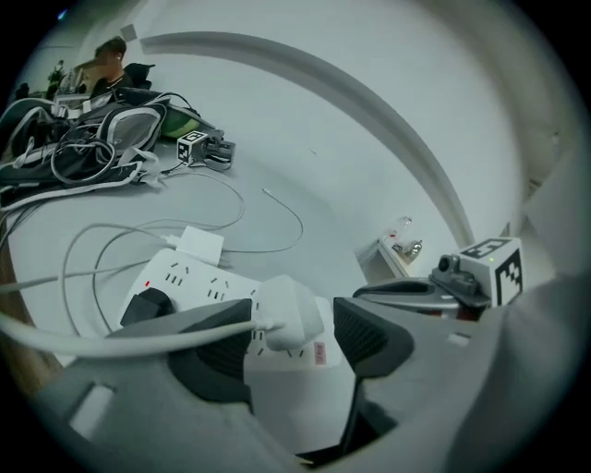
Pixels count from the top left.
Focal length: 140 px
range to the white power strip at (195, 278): 11.9 centimeters
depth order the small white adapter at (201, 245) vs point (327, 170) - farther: point (327, 170)
